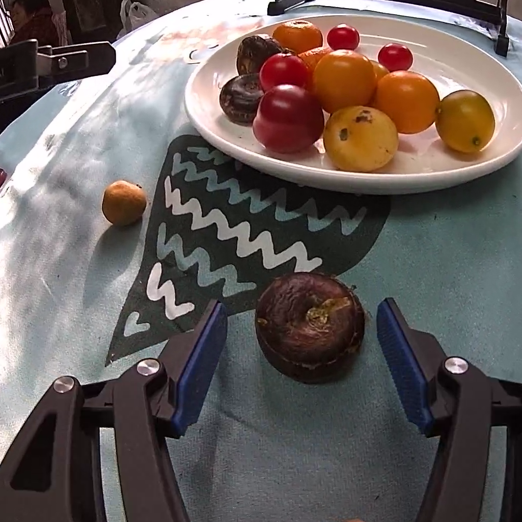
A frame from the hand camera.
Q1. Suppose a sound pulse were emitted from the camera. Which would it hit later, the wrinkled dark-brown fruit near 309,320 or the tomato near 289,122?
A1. the tomato

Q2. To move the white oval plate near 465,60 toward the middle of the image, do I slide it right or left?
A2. left

